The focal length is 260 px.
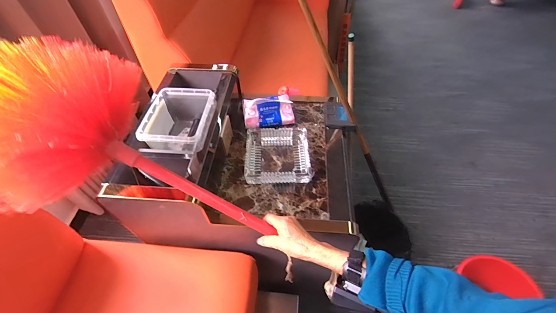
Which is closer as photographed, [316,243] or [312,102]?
[316,243]

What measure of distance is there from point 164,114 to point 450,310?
753 millimetres

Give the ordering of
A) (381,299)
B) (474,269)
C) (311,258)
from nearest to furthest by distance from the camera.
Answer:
(381,299) < (311,258) < (474,269)

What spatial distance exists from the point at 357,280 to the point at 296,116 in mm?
546

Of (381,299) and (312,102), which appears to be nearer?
(381,299)

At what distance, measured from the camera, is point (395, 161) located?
5.203 feet

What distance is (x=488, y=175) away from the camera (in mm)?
1653

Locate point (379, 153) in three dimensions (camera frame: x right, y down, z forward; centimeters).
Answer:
(61.1, -1.7, 157.6)

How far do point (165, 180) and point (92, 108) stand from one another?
0.493 ft

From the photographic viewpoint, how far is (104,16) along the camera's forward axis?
1265 millimetres

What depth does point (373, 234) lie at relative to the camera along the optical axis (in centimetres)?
117.1

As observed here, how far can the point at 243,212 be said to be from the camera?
473 millimetres

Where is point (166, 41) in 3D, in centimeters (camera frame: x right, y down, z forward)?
(-34.0, -35.0, 79.3)

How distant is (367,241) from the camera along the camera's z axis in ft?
4.073

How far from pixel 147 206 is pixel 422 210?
1.433 meters

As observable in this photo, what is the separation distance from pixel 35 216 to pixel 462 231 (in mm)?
1784

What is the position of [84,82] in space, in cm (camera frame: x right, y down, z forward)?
(-24.2, -9.2, 32.6)

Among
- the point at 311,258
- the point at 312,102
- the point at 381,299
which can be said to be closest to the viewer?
the point at 381,299

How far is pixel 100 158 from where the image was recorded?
15.73 inches

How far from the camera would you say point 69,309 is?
61.6 cm

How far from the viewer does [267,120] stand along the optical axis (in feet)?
2.599

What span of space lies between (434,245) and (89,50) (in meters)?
1.602

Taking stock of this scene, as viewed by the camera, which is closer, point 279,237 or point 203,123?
point 279,237
